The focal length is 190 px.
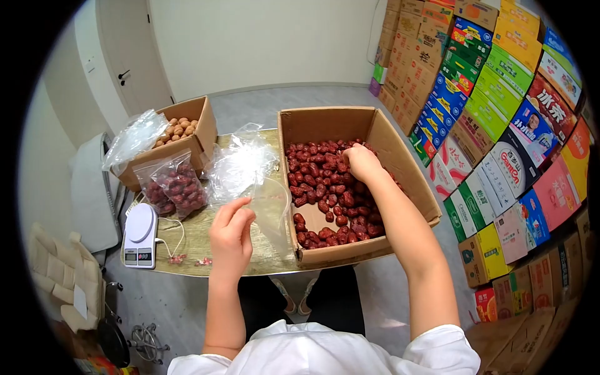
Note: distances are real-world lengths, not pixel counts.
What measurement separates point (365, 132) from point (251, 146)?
1.354ft

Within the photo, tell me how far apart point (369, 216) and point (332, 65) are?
82.02 inches

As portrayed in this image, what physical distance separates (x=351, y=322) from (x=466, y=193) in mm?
1294

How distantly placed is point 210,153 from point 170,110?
0.265m

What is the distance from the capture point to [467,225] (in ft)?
3.603

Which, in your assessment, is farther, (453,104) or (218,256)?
(453,104)

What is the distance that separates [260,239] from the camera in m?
0.481

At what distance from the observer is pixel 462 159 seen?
1149 millimetres

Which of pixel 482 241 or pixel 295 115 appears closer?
pixel 295 115

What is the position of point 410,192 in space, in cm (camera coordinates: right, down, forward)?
(27.0, 0.8, 46.7)

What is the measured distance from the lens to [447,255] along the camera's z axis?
1132 mm

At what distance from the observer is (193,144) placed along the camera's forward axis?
45.4cm

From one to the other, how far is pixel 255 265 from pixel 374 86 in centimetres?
265.1

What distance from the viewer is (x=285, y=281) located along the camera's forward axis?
1.047 meters

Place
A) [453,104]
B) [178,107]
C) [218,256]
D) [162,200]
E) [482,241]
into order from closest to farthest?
[218,256], [162,200], [178,107], [482,241], [453,104]

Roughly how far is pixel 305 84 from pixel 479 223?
2174mm

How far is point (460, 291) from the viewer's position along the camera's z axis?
92.3 centimetres

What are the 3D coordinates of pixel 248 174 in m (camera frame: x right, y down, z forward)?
(-0.185, -0.045, 0.558)

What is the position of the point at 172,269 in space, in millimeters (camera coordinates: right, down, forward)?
(-394, 229, 410)

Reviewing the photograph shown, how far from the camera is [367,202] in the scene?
0.482 m

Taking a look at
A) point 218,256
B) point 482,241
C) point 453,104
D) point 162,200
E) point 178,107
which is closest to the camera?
point 218,256

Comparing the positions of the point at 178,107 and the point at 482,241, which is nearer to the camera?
the point at 178,107

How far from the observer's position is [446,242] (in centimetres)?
119.0
